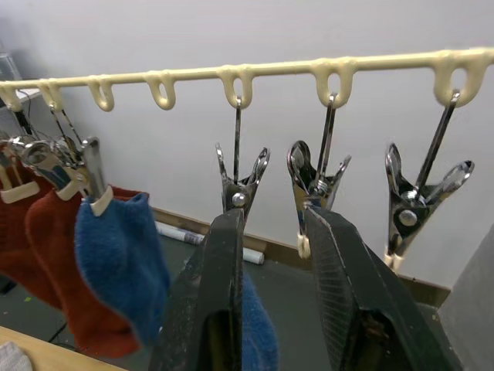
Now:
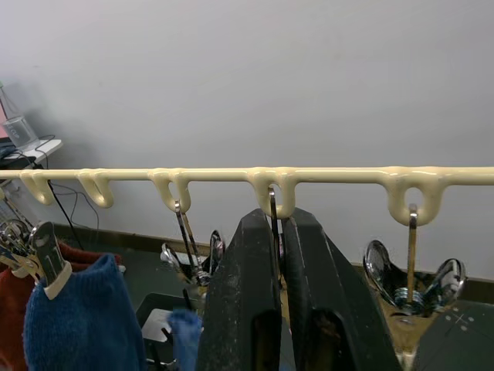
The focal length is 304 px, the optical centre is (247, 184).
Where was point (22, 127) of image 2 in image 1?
[7, 64]
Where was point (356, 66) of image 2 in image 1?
hidden
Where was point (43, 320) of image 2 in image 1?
moved
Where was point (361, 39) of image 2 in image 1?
[361, 39]
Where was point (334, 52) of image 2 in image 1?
[334, 47]
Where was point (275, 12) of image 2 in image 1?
out of view
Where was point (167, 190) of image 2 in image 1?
moved
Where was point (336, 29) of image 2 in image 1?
[340, 26]
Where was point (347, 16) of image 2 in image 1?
[352, 15]
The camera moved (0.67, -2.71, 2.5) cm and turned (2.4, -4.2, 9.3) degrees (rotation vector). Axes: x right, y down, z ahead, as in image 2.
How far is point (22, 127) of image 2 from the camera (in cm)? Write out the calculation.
Match in image 1: (7, 64)
Lens distortion: small
Without the rotation = (7, 64) rotated by (-2.4, 4.2, -9.3) degrees = (30, 120)
Disparity in x = 30 − 22 = 8 px, too small to triangulate
Depth ≈ 95.5 cm
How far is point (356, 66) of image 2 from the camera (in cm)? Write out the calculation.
Match in image 1: hidden, so can't triangulate
Depth ≈ 69.3 cm
